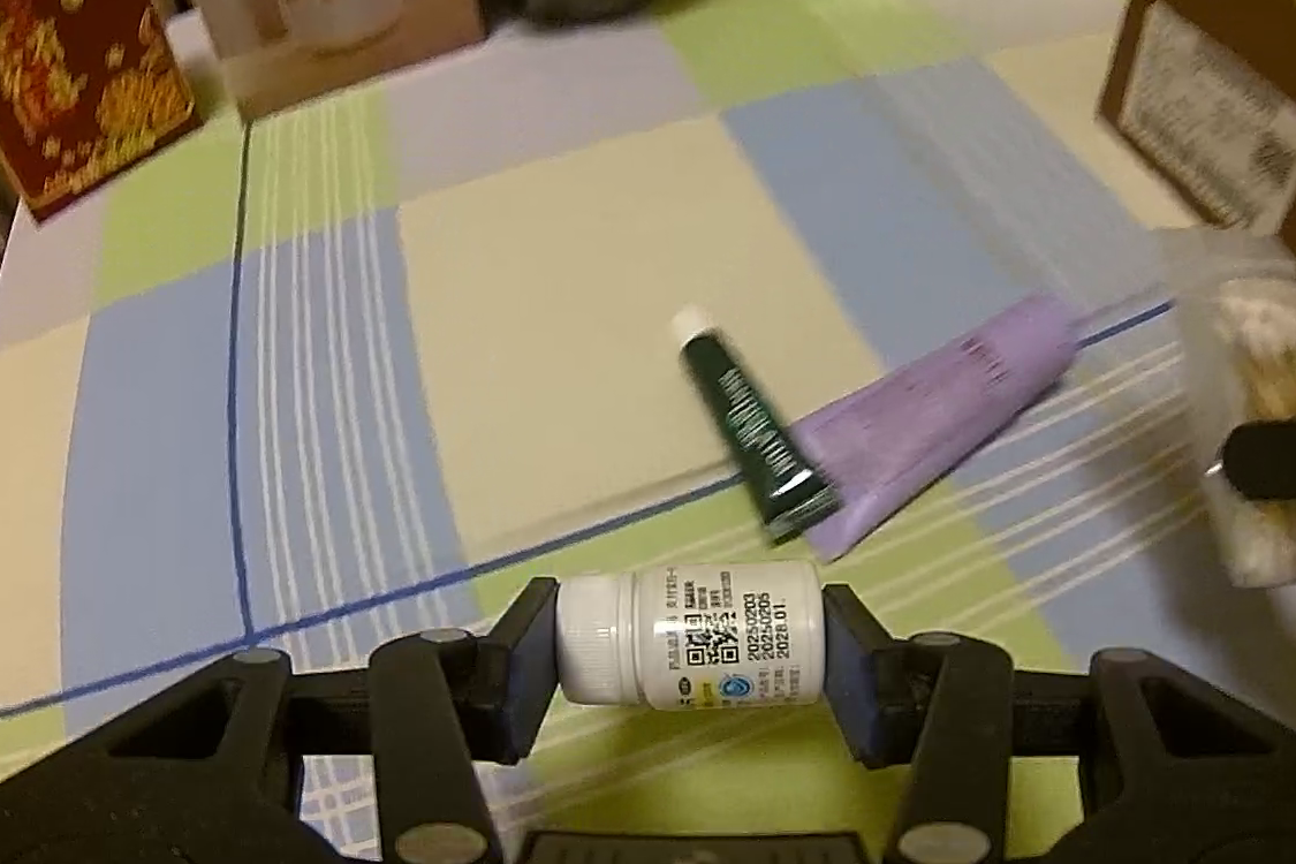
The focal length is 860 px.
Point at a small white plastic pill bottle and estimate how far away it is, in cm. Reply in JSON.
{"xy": [690, 637], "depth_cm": 13.4}
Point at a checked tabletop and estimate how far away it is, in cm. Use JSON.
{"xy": [538, 304], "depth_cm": 29.0}
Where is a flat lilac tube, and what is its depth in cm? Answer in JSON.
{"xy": [941, 419], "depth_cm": 24.4}
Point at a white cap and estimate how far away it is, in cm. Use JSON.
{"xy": [694, 326], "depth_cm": 27.8}
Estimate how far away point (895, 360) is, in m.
0.274
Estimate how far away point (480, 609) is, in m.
0.225
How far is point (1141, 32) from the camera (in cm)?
30.5
